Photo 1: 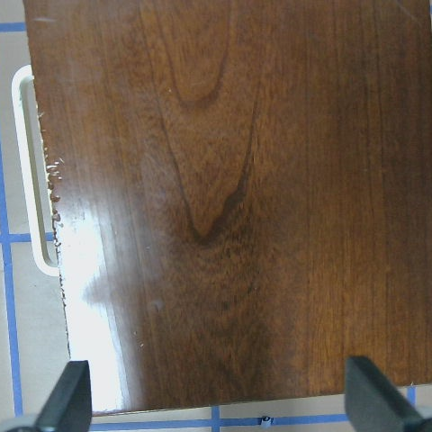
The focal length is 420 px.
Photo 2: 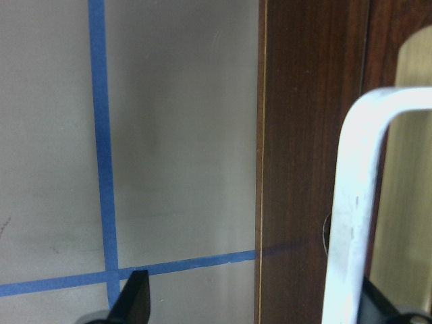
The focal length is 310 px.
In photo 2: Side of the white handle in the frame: right.
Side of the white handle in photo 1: left.
